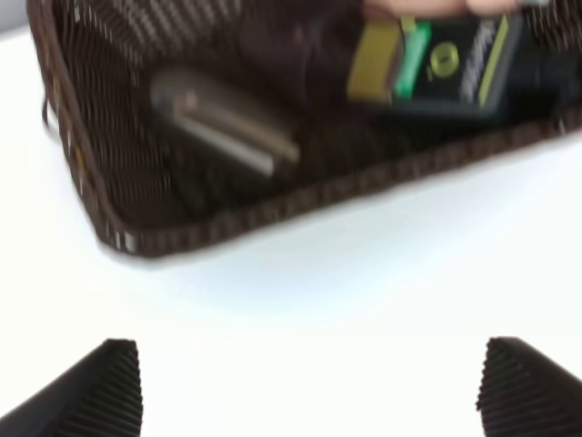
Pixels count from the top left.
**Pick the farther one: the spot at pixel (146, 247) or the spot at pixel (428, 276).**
spot at pixel (428, 276)

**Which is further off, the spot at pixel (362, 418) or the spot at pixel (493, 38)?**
spot at pixel (362, 418)

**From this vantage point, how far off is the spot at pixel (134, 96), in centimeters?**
37.5

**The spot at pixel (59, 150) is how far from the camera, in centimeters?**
38.7

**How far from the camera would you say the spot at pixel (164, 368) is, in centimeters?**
37.4

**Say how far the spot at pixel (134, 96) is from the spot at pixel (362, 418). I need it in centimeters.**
26.5

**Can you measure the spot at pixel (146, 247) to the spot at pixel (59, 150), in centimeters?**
15.1

